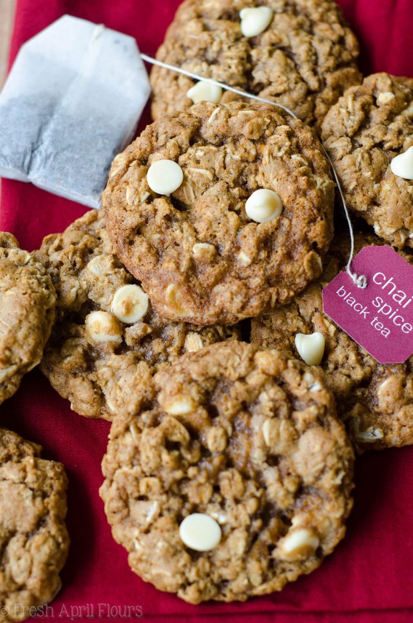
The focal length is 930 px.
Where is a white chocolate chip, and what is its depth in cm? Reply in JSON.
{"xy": [200, 532], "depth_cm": 26.0}
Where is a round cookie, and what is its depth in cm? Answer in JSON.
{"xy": [229, 474], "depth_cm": 26.5}
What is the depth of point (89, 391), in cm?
29.2
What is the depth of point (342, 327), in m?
0.29
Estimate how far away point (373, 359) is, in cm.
29.2
